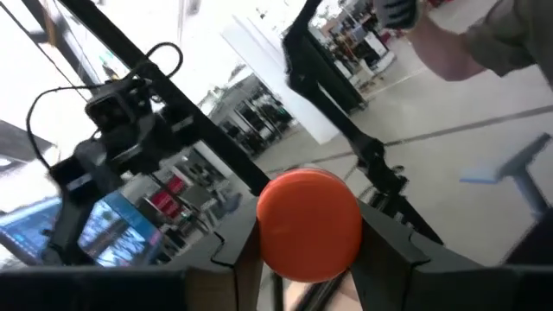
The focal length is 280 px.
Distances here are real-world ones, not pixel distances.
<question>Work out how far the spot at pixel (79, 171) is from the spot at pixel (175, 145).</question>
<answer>115 mm.</answer>
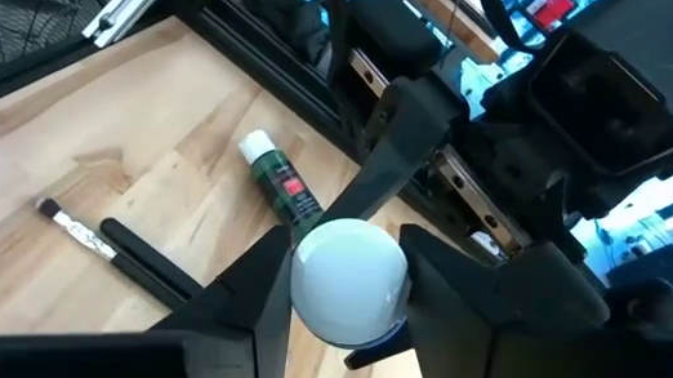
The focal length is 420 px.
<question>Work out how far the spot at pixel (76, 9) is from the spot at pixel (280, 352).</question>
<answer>944 mm.</answer>
